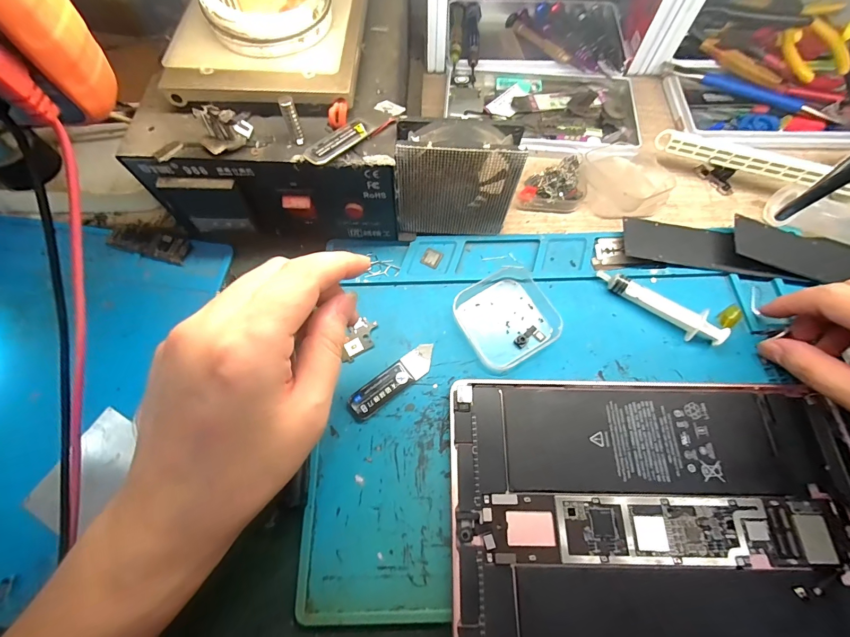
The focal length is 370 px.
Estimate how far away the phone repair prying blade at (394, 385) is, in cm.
24.9
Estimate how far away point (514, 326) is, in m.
0.259
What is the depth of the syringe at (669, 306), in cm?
26.3
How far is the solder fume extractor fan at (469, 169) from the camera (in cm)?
26.0
